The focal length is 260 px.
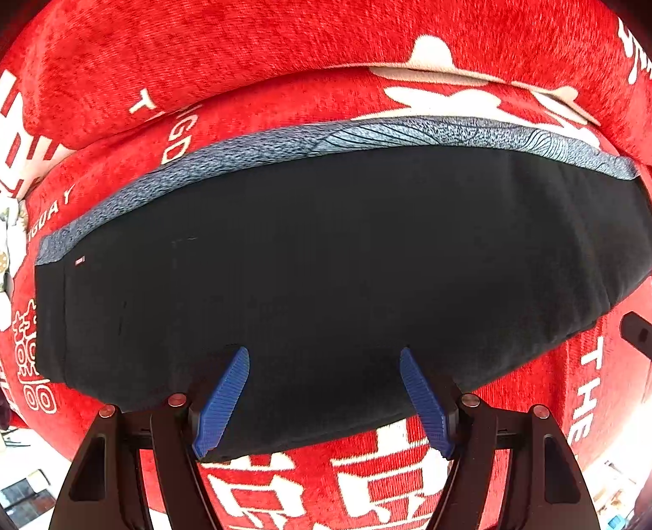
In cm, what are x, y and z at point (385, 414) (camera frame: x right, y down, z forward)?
(3.5, 8.6, 13.1)

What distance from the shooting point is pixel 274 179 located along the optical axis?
6.23 inches

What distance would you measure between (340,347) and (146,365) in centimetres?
13.9

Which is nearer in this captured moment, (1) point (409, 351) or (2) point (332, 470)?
(1) point (409, 351)

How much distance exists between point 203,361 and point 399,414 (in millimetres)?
123

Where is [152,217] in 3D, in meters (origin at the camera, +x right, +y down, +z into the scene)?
(-0.126, -0.036, 0.159)

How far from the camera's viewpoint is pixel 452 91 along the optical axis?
0.190 metres

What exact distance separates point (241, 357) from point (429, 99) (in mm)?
244

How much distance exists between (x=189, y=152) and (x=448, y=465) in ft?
1.073

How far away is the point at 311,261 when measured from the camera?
15.1cm

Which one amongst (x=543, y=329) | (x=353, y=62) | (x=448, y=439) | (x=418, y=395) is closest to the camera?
(x=448, y=439)

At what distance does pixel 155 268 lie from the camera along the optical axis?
15.6cm

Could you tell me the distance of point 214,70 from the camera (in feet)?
0.511

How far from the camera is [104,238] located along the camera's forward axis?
16.6 centimetres

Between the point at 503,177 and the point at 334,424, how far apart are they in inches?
8.02

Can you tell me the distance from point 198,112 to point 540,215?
32.2cm

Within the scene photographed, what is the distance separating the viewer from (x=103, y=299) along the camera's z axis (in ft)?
0.527

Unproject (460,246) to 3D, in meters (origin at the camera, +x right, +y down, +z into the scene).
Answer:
(0.083, -0.012, 0.147)

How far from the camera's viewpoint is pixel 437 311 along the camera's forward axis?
0.461 feet

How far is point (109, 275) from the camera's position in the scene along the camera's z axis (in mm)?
162

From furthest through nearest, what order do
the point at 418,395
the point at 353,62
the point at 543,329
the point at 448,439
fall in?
the point at 353,62
the point at 543,329
the point at 418,395
the point at 448,439

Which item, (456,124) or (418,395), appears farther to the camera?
(456,124)

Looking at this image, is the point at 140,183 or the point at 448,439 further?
the point at 140,183
